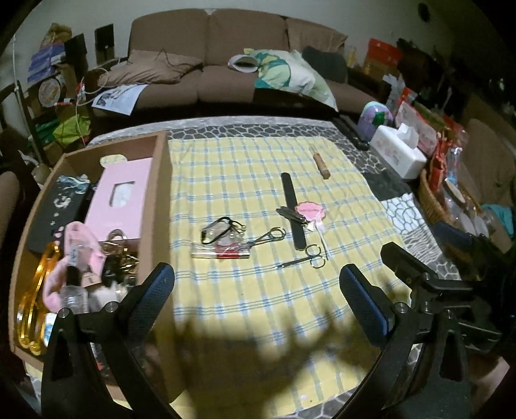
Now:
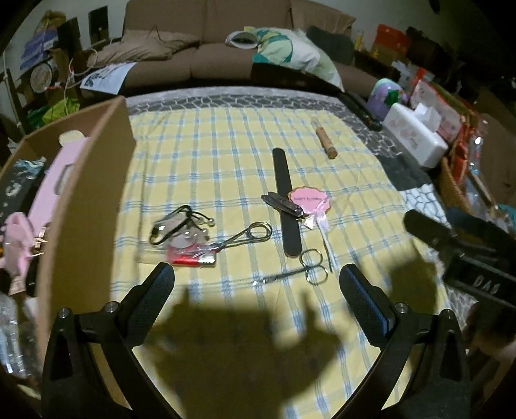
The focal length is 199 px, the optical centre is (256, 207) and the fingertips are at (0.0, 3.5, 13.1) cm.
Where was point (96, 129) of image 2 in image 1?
[155, 159]
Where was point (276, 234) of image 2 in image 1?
[288, 235]
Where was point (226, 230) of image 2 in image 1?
[253, 233]
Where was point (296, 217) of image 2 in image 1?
[301, 223]
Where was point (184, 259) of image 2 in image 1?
[228, 253]
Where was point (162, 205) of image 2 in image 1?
[204, 217]
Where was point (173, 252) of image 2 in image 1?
[219, 249]
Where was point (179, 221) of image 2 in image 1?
[224, 228]
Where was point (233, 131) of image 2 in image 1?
[249, 159]
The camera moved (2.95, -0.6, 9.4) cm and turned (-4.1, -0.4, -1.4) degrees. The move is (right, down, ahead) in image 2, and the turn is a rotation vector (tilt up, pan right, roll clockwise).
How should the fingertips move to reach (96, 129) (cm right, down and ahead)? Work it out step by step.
In image 1: (155, 159)
Lens distortion: too large to triangulate
Depth by eye ≈ 14.4 cm
Right of the camera ≈ -16.6 cm
Down from the camera ≈ -8.1 cm
From the fingertips = (right, down, depth) − fingertips = (-16.6, -8.1, 14.4) − (0.0, 3.5, 13.1) = (-16.6, -11.6, 1.3) cm
Between the fingers? no
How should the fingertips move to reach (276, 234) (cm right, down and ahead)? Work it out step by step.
In image 1: (288, 235)
Lens distortion: small
Corrected for the turn = (288, 235) rotated by (4.1, 0.4, 1.4) degrees = (289, 221)
Disparity in x = 289 − 276 = 13 px
Pixels from centre = 289 − 256 = 33 px
Depth = (focal length × move right − pixels from centre × move ahead) / disparity = (199 × 2.95 − 33 × 9.4) / 13 = (587.05 − 310.2) / 13 = 276.85 / 13 = 21.3 cm
Right of the camera = (x − centre x) × depth / focal length = (276 − 256) × 21.3 / 199 = 2.1 cm
Down from the camera = (y − centre y) × depth / focal length = (234 − 207) × 21.3 / 199 = 2.9 cm
From the fingertips = (right, down, depth) − fingertips = (2.1, 2.9, 21.3) − (0.0, 3.5, 13.1) = (2.1, -0.6, 8.2) cm
Between the fingers? no
